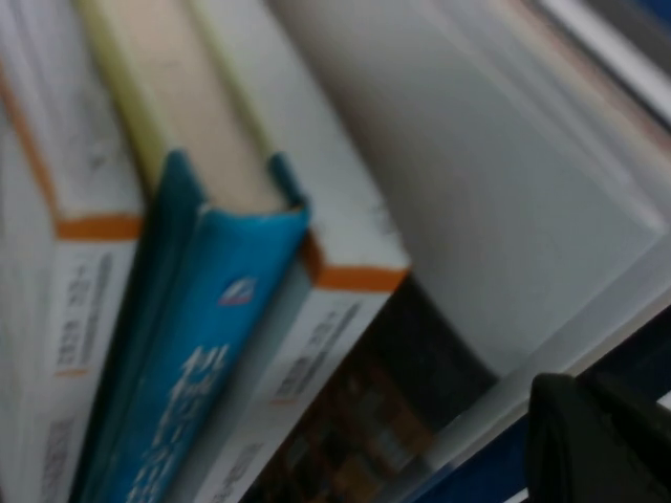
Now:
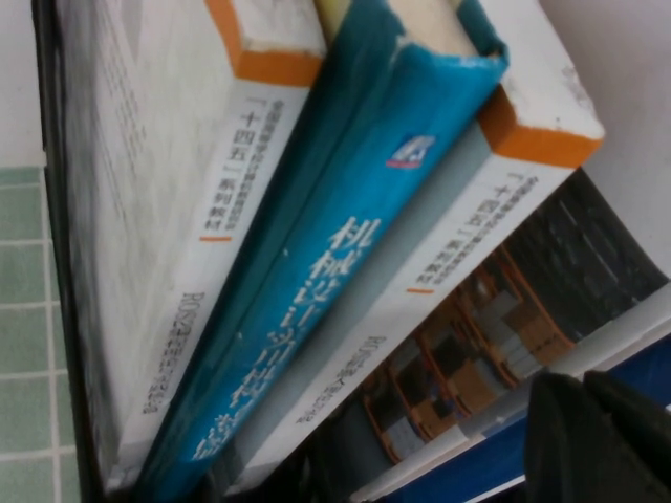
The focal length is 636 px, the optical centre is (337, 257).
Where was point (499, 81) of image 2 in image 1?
[307, 227]
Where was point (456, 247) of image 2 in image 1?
[305, 363]
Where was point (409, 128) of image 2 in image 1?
[230, 273]
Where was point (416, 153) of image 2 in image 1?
[244, 291]
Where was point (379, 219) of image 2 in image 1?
[227, 344]
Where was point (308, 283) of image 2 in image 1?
[171, 405]
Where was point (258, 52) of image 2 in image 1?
[74, 218]
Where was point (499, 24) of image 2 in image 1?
[310, 172]
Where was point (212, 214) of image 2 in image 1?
[62, 352]
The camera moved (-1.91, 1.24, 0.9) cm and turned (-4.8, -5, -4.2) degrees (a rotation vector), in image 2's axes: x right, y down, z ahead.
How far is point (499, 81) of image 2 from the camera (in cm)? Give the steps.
Same point in image 1: (307, 227)
Lens distortion: small
With the camera's turn undone = (307, 227) rotated by (4.8, 5, 4.2) degrees = (367, 173)
Disparity in x = 367 - 499 = -132 px
Pixels from centre = 367 - 337 = 30 px
Depth = (focal length · move right - pixels from centre · move ahead) / disparity = (636 · (-1.91) - 30 · 0.9) / (-132) = (-1214.76 - 27) / (-132) = -1241.76 / (-132) = 9.4 cm
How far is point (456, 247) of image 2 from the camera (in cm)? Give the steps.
Same point in image 1: (305, 363)
Lens distortion: small
With the camera's turn undone = (305, 363) rotated by (4.8, 5, 4.2) degrees = (355, 308)
Disparity in x = 355 - 456 = -101 px
Pixels from centre = 355 - 337 = 18 px
Depth = (focal length · move right - pixels from centre · move ahead) / disparity = (636 · (-1.91) - 18 · 0.9) / (-101) = (-1214.76 - 16.2) / (-101) = -1230.96 / (-101) = 12.2 cm
